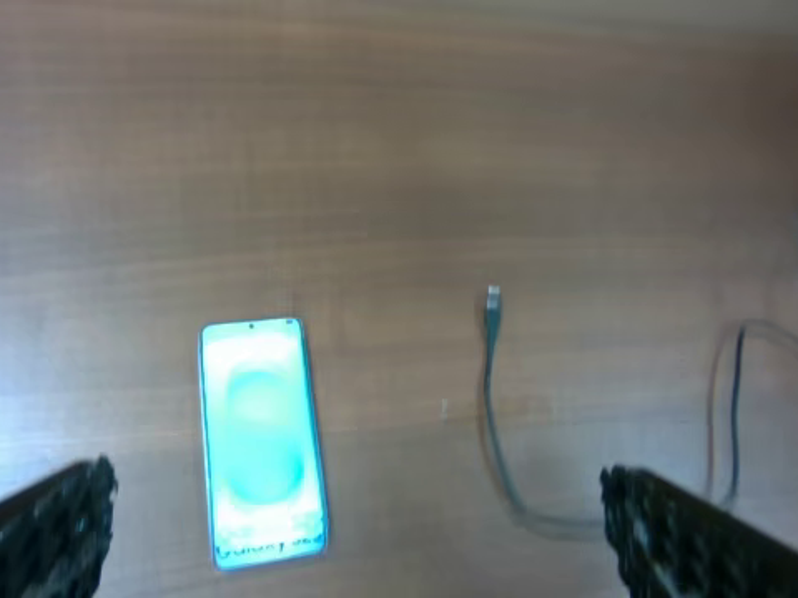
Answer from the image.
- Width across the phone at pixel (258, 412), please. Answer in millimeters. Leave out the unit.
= 71
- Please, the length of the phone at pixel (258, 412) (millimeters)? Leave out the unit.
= 153
